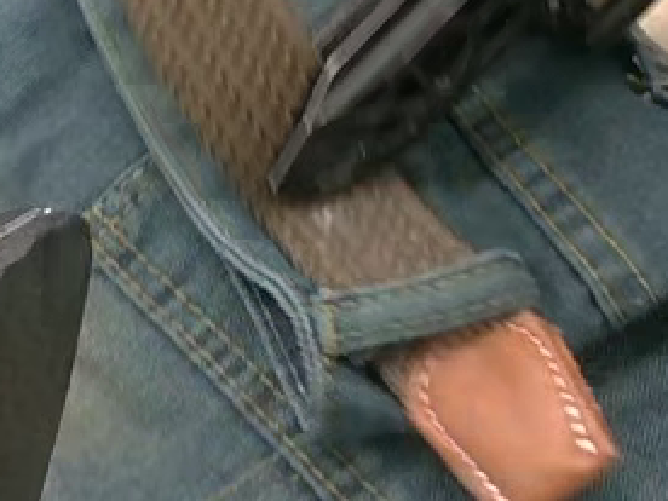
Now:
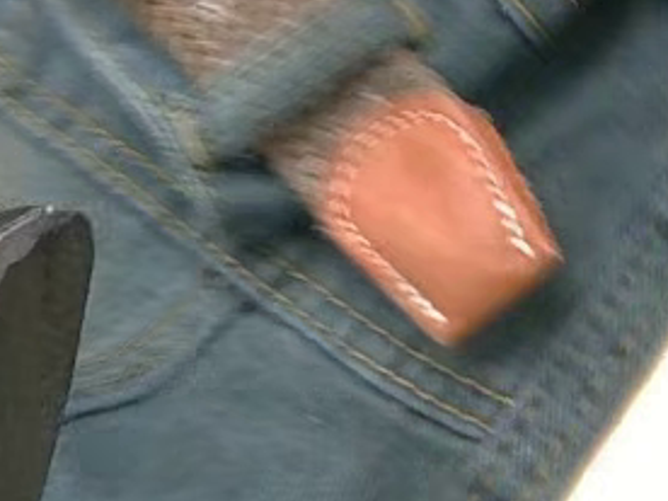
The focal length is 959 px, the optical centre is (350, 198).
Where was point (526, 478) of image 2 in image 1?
out of view
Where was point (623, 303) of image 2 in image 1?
out of view
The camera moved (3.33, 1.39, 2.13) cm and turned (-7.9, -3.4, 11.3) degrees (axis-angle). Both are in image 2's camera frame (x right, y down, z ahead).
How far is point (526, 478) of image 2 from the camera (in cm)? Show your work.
Match in image 1: out of view, so can't triangulate
Depth by eye ≈ 15.3 cm
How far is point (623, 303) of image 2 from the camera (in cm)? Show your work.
Match in image 1: out of view, so can't triangulate
Depth by eye ≈ 15.6 cm
